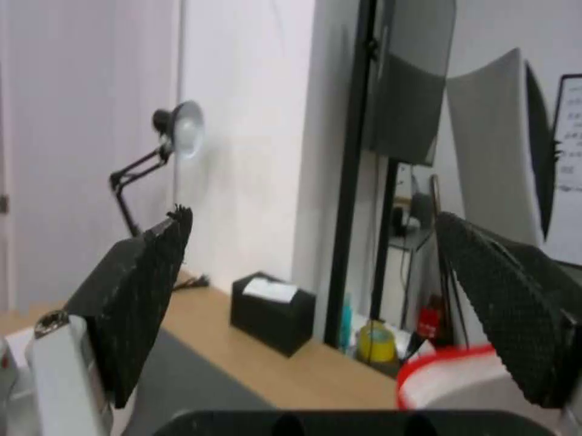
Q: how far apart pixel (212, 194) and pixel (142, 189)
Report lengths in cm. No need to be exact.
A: About 30 centimeters.
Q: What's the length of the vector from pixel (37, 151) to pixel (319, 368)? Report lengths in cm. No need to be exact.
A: About 99 centimeters.
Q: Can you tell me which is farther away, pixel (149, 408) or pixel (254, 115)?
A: Pixel (254, 115).
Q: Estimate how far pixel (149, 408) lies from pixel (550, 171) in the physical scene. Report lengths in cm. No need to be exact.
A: About 176 centimeters.
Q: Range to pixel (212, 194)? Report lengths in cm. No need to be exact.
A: About 101 centimeters.
